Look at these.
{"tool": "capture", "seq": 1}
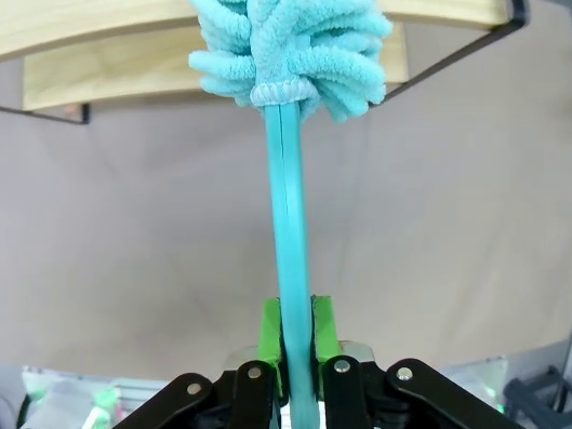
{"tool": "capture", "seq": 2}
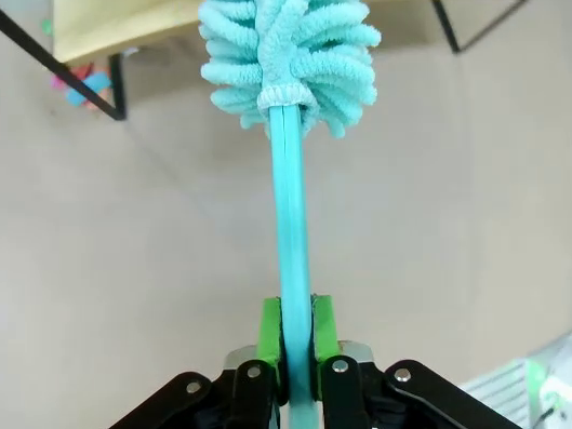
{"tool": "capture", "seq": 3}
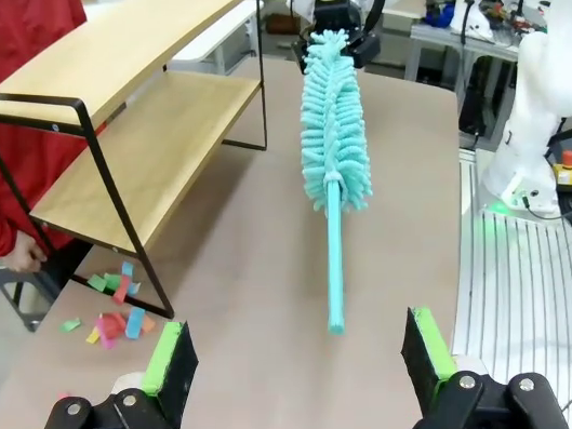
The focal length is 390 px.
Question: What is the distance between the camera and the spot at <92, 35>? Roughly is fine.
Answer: 423 millimeters

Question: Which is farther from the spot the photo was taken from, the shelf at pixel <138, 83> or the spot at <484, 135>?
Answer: the spot at <484, 135>

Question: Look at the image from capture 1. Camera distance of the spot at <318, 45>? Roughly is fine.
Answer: 119 millimeters

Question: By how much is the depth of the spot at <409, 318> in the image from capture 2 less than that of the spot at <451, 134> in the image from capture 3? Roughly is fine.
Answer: 424 millimeters

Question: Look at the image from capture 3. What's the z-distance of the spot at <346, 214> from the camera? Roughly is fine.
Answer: 675 millimeters

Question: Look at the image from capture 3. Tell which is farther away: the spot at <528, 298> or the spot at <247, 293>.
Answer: the spot at <528, 298>

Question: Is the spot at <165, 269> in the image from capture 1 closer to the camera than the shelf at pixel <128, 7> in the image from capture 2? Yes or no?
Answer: no

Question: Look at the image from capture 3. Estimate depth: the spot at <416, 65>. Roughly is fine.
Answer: 1832 millimeters

